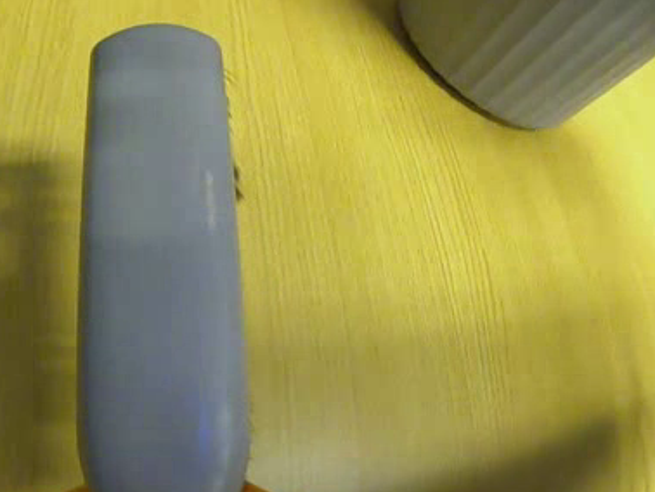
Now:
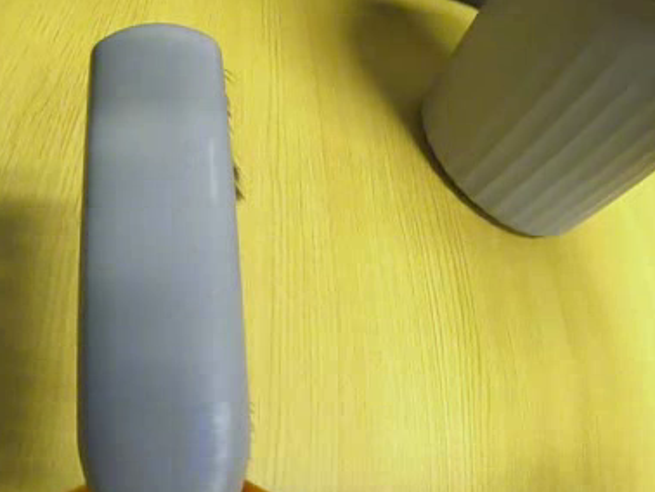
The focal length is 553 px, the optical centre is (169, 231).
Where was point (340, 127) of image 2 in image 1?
[308, 44]
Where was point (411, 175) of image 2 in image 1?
[391, 90]
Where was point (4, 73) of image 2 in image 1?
out of view
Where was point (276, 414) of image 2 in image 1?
[280, 373]
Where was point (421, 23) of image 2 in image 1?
out of view
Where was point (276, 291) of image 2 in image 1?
[266, 229]
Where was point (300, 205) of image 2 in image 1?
[278, 131]
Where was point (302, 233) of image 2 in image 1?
[285, 161]
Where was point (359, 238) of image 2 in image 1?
[346, 161]
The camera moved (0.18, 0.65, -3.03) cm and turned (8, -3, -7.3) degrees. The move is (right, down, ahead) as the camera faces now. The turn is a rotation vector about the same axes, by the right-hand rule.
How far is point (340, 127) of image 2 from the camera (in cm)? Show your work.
Match in image 1: (308, 44)
Lens distortion: too large to triangulate
Estimated depth ≈ 40.3 cm
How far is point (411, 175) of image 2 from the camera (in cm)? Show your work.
Match in image 1: (391, 90)
Lens distortion: too large to triangulate
Estimated depth ≈ 38.8 cm
